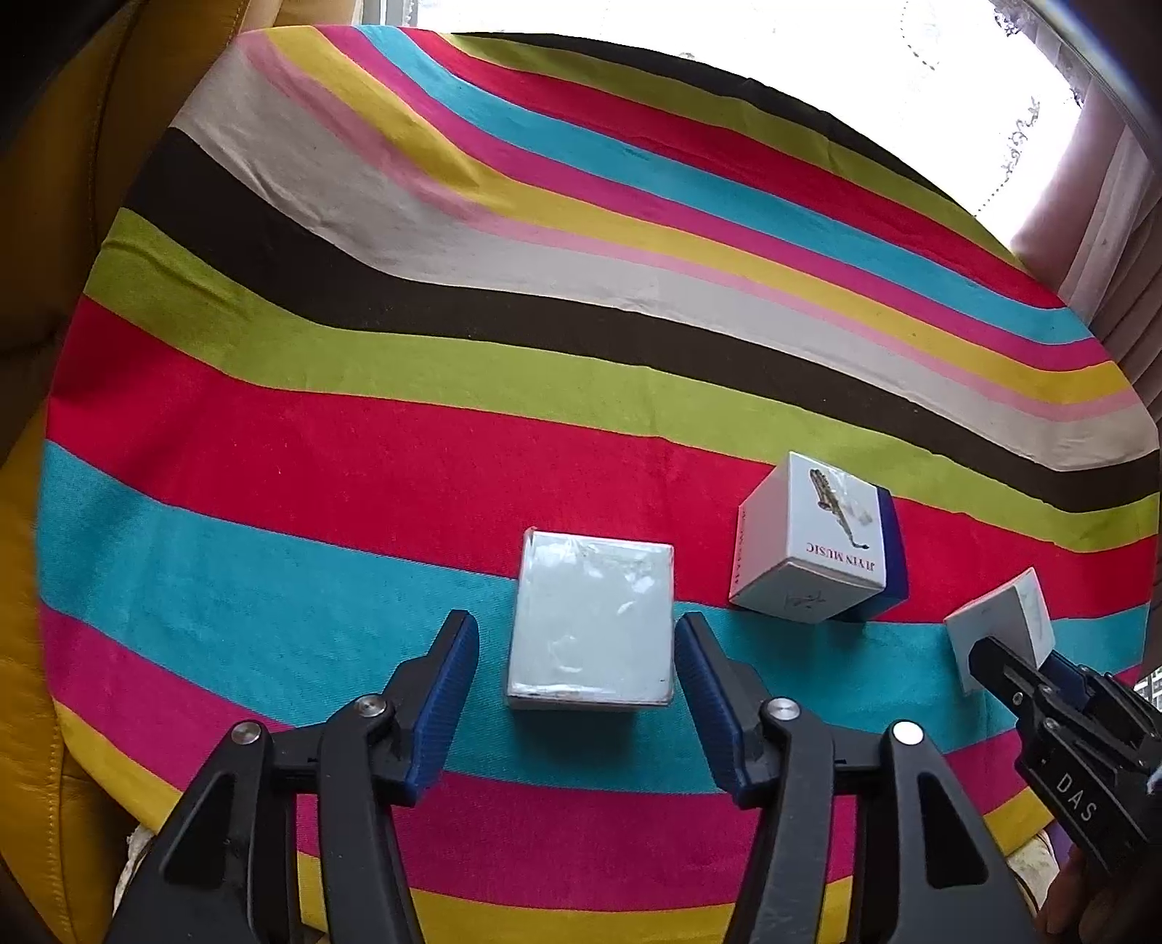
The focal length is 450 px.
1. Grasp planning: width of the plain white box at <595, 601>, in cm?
roughly 3.7 cm
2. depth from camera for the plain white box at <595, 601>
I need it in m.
roughly 0.103 m
